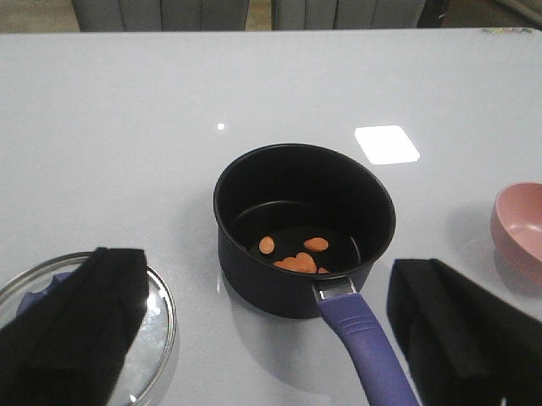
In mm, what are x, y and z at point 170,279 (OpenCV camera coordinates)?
(-100, 95, 413)

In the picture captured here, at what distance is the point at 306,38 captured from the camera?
84.5 centimetres

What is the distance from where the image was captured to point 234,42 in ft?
2.616

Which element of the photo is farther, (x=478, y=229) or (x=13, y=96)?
(x=13, y=96)

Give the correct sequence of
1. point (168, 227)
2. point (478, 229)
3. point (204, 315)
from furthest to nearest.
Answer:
1. point (478, 229)
2. point (168, 227)
3. point (204, 315)

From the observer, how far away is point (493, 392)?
7.3 centimetres

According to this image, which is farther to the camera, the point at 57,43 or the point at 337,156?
the point at 57,43

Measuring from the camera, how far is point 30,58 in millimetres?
685

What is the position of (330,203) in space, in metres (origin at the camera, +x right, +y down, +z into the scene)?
(0.066, 0.022, 0.466)

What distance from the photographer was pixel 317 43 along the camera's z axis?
83.3cm

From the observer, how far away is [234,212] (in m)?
0.458

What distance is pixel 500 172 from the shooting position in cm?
58.0

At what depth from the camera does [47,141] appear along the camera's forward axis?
541mm

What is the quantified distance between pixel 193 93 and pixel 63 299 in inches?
23.63

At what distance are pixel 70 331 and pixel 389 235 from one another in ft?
1.036

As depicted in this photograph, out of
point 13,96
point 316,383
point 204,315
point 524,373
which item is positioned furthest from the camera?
point 13,96

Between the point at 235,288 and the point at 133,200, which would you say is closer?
the point at 235,288

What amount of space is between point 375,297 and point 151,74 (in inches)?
19.75

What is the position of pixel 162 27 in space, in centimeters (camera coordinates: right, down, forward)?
(-32.7, -46.8, 124.8)

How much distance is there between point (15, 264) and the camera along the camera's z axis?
1.340 ft

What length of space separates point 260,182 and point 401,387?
0.255 m

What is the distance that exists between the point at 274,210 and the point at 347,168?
0.340 feet

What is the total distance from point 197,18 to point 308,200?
923mm
